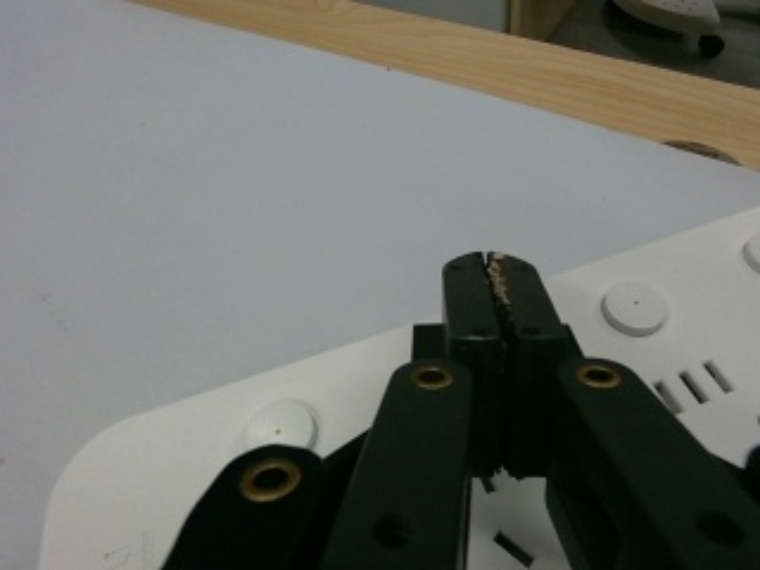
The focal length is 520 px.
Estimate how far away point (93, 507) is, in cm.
10.0
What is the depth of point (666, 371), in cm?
11.1
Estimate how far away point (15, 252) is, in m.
0.188
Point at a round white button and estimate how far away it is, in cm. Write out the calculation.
Location: (635, 307)
Edges: (606, 294), (663, 322)
Apparent size = sqrt((663 - 606)**2 + (322 - 294)**2) = 64 px
True size ~ 1.4 cm
Depth = focal length * true size / apparent size = 520 * 1.4 / 64 = 11.4 cm
